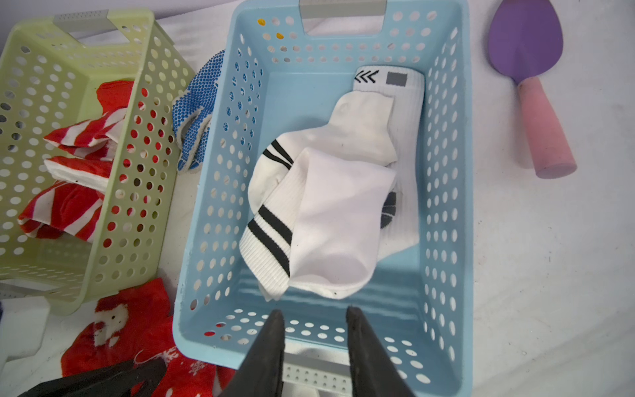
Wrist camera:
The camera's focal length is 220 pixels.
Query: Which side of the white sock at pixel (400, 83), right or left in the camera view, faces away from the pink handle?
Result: left
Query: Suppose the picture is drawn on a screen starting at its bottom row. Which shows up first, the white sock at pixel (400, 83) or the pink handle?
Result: the pink handle
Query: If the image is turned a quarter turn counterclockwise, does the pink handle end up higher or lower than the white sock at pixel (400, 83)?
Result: higher
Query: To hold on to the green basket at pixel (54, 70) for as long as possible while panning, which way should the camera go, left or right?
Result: left
